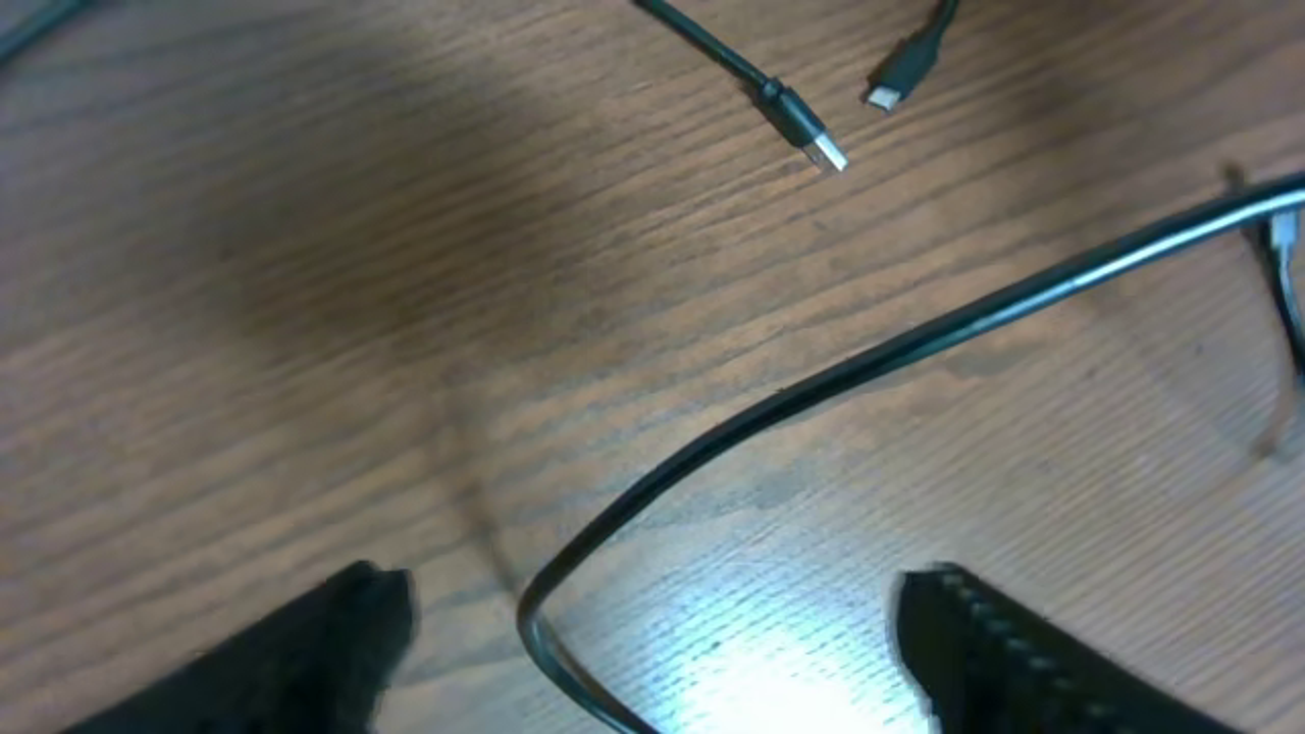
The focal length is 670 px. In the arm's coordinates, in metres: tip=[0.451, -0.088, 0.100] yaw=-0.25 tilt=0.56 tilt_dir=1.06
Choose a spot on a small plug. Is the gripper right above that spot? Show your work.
Small plug: at (790, 115)
Where the gripper would land: (597, 509)
Offset right in the picture ~ 0.058 m
Offset up in the picture ~ 0.124 m
Picture right, in the arm's axes = (cos(yaw), sin(yaw)) = (cos(-0.25), sin(-0.25)) = (0.969, -0.247)
Picture up, in the arm's axes = (-sin(yaw), cos(yaw)) = (0.247, 0.969)
Move = offset right * picture right + offset up * picture up = 0.058 * (0.969, -0.247) + 0.124 * (0.247, 0.969) = (0.087, 0.106) m
Target = tip + move = (0.451, -0.088) + (0.087, 0.106) = (0.538, 0.018) m
Distance to move = sqrt(0.087**2 + 0.106**2) = 0.137 m
Lined up (within 0.02 m)? 0.137 >= 0.02, so no
